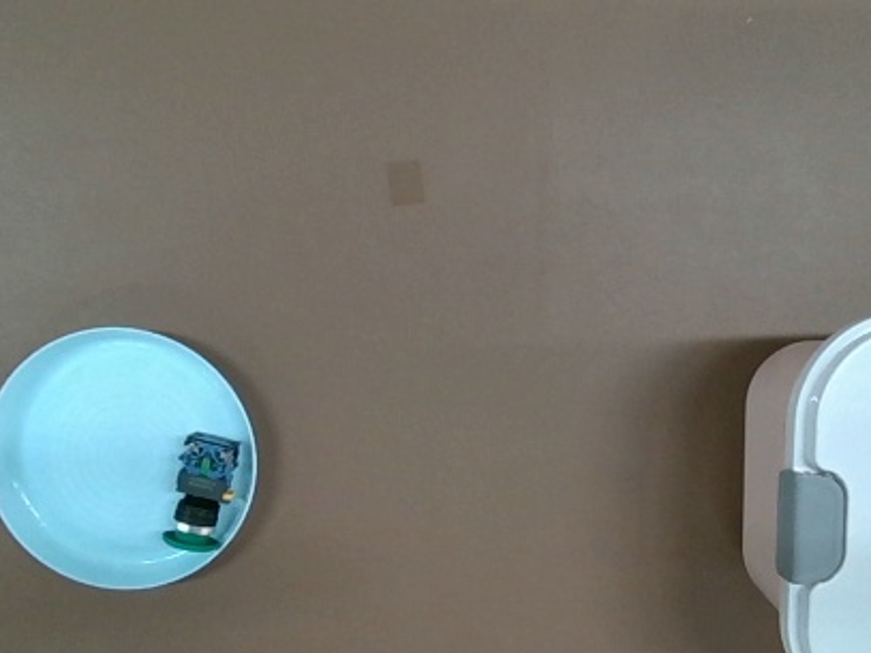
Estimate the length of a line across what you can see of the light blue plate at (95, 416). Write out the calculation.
Physical size ≈ 18.3 cm
Edge pixels: (119, 328), (119, 587)
Apparent size = 587 − 328 = 259 px
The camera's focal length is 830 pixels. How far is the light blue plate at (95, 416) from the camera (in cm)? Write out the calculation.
Depth = focal length × physical size / apparent size = 830 × 18.3 / 259 = 58.6 cm
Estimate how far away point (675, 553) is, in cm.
62.1
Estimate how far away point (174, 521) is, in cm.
59.3
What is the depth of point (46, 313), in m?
0.568
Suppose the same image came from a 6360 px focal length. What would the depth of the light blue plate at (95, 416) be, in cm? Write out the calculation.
Depth = focal length × physical size / apparent size = 6360 × 18.3 / 259 = 449.4 cm
